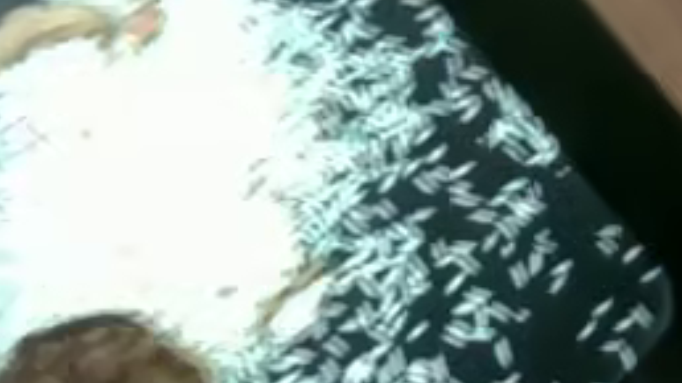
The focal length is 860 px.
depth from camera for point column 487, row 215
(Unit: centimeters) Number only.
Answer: 24.4
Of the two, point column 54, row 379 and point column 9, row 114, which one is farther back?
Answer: point column 9, row 114
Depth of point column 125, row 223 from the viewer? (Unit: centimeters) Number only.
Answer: 22.1
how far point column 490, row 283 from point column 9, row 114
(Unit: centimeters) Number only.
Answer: 12.8
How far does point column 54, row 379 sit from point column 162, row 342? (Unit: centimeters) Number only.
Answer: 2.4
